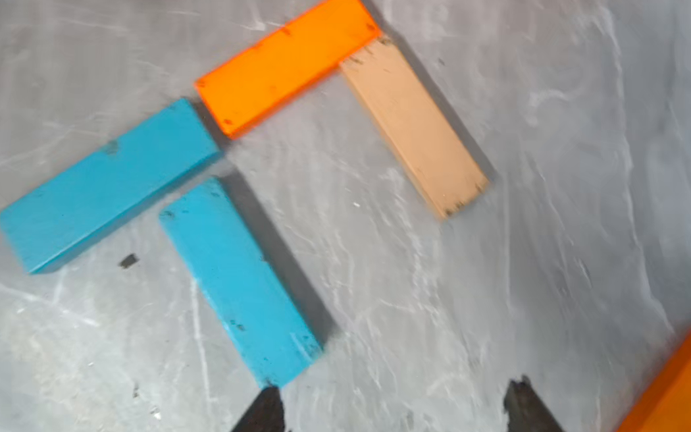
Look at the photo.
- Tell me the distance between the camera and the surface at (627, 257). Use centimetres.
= 22
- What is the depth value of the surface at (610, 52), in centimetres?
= 23
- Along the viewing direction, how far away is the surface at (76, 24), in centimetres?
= 23
